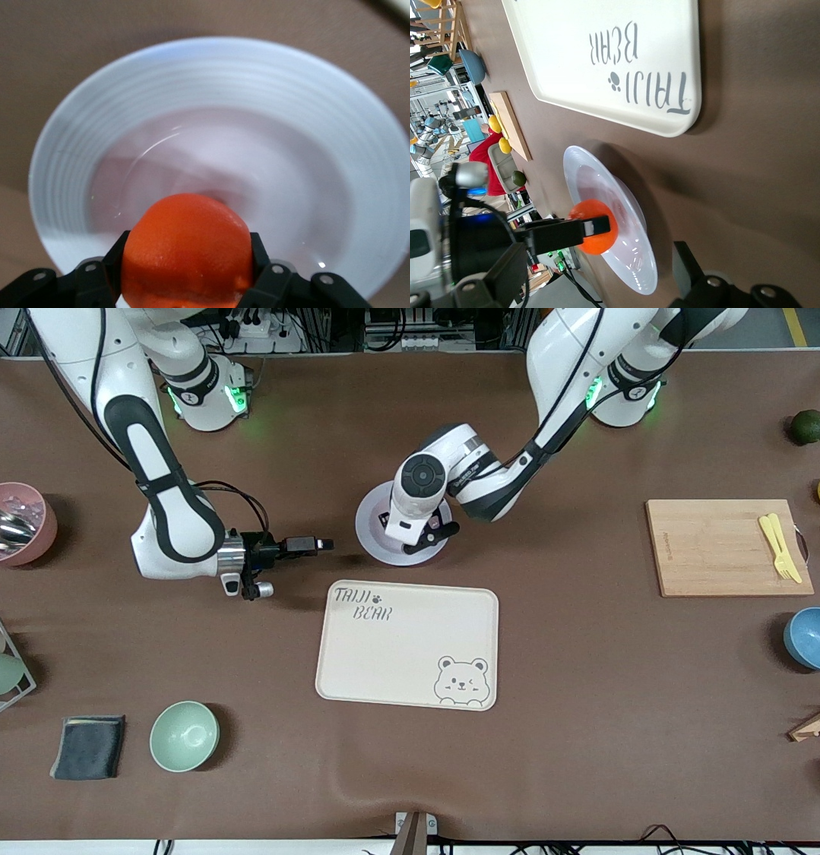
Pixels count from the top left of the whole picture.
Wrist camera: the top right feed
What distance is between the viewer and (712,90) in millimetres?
159

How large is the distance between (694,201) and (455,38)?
3.653 ft

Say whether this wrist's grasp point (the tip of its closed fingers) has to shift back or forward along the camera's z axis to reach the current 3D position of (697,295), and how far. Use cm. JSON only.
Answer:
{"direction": "back", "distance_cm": 6.8}

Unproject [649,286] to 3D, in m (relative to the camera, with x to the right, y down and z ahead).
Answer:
(0.039, 0.157, 0.295)

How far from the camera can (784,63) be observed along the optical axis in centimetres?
11.9

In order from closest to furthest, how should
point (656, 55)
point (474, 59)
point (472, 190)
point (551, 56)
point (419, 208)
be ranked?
point (656, 55) < point (419, 208) < point (472, 190) < point (551, 56) < point (474, 59)

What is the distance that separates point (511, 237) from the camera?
0.864 feet

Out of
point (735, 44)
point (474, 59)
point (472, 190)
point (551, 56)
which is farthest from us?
point (474, 59)

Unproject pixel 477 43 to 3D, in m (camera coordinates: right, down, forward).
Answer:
(-0.489, -0.393, 0.864)

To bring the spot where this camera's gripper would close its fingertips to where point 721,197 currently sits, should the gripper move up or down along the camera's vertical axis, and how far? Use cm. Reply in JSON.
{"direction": "up", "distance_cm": 2.7}

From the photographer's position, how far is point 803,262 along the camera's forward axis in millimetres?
152

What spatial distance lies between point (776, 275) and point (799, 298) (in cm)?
1.7

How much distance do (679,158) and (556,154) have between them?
15.20 inches

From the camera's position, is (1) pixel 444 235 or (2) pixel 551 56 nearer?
(1) pixel 444 235

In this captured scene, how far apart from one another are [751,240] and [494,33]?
0.68 metres

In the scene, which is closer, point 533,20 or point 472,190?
point 472,190

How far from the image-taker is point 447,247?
0.796 ft

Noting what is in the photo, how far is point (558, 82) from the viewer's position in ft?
1.19

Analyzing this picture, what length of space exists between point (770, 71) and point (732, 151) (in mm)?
56

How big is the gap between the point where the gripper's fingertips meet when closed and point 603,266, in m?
0.48

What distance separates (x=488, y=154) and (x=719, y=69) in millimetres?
2032

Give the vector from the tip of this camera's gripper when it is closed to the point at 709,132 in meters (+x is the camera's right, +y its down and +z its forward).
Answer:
(0.076, -0.076, 0.010)

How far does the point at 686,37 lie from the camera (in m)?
0.15

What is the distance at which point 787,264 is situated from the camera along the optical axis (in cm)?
16.2

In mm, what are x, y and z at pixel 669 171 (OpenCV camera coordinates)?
(49, 15, 230)

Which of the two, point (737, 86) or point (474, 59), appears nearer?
point (737, 86)

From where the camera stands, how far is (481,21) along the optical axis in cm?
66.9
